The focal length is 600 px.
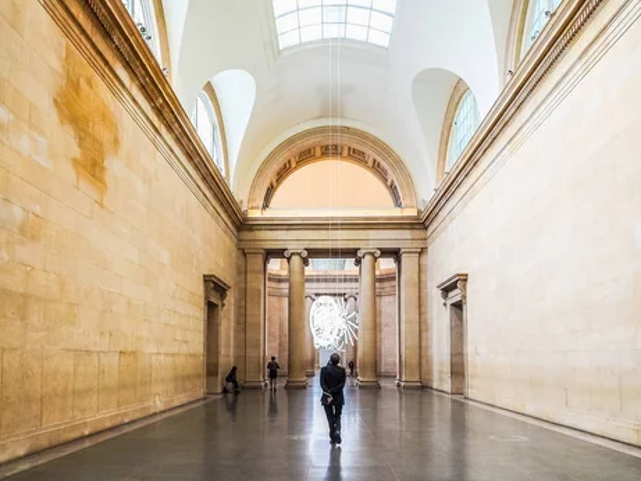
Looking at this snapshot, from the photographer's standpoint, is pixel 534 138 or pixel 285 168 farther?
pixel 285 168

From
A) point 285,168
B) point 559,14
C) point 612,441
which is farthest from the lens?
point 285,168

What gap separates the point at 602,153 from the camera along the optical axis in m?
8.44

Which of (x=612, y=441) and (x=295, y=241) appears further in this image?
(x=295, y=241)

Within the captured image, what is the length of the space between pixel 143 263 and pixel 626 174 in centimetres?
782

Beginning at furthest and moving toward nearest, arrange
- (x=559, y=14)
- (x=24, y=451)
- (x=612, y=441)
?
(x=559, y=14)
(x=612, y=441)
(x=24, y=451)

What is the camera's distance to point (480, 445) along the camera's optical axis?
7441 millimetres

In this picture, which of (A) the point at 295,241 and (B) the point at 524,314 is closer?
(B) the point at 524,314

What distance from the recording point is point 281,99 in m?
20.8

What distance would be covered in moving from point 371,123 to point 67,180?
652 inches

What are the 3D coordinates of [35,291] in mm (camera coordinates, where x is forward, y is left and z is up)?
(6796, 3239, -577)

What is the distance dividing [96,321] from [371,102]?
15376 mm

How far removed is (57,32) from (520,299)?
9.08m

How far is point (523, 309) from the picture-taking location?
11531 millimetres

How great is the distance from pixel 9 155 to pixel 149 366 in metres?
5.59

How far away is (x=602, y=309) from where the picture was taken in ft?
27.3

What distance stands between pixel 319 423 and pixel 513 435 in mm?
3166

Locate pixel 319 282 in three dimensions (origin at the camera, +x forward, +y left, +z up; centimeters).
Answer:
(3447, 9, -243)

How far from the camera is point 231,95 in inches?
744

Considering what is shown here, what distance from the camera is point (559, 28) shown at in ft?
31.1

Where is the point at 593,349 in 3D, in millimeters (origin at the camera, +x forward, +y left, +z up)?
(8537, -3845, -1543)

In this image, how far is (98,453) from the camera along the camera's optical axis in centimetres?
671

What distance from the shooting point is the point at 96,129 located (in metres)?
8.80
